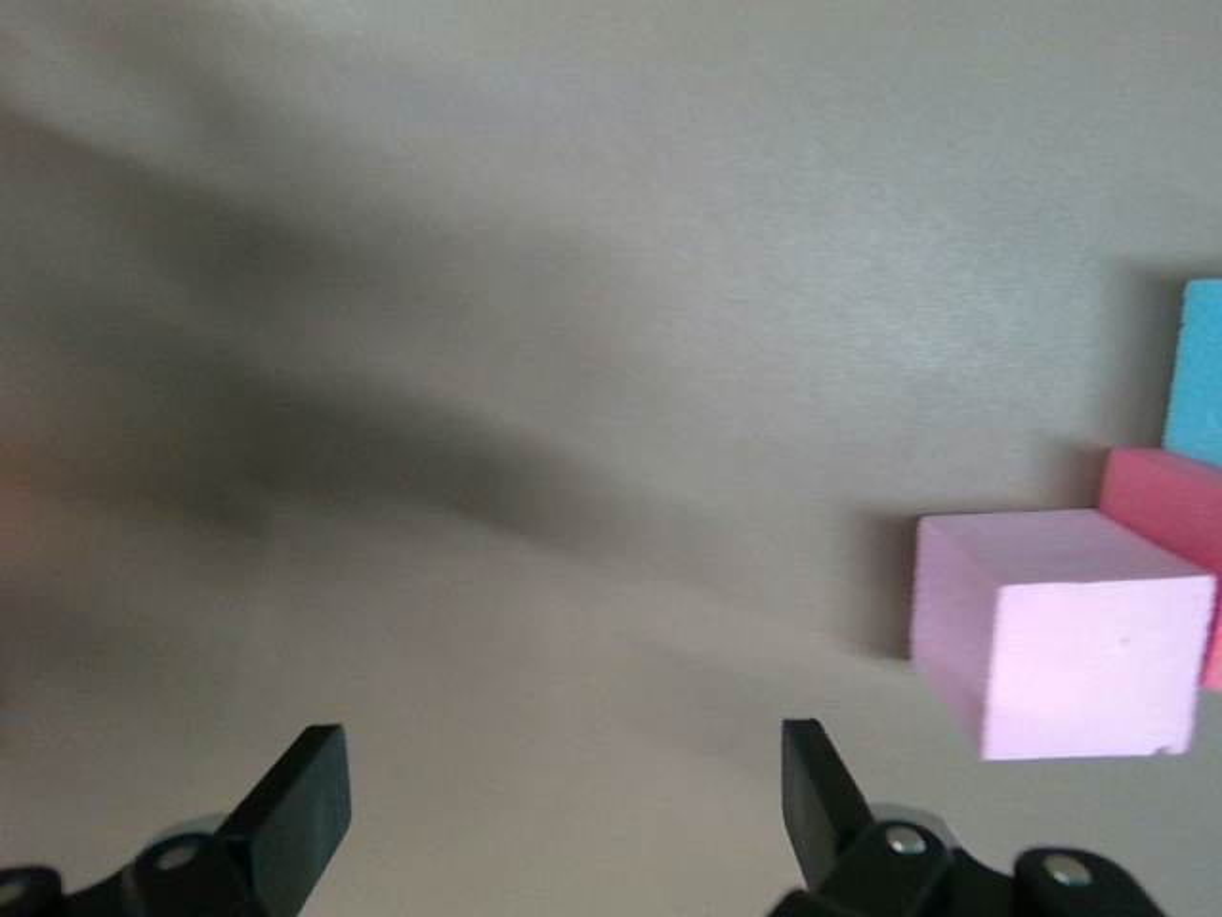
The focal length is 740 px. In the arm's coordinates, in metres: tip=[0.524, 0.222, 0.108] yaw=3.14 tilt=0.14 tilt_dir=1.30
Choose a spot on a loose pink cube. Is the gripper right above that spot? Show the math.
Loose pink cube: at (1060, 633)
Spot straight below the gripper: (594, 548)
Error right in the picture: about 0.142 m
Error up in the picture: about -0.008 m
Picture right, in the arm's axes = (cos(yaw), sin(yaw)) = (cos(3.14), sin(3.14)) = (-1.000, 0.002)
Picture up, in the arm's axes = (-sin(yaw), cos(yaw)) = (-0.002, -1.000)
Move = error right * picture right + error up * picture up = 0.142 * (-1.000, 0.002) + (-0.008) * (-0.002, -1.000) = (-0.142, 0.008) m
New position = tip + move = (0.524, 0.222) + (-0.142, 0.008) = (0.382, 0.230) m
Length of the move = sqrt((-0.142)^2 + 0.008^2) = 0.142 m
Lined up (within 0.02 m)? 0.142 >= 0.02, so no
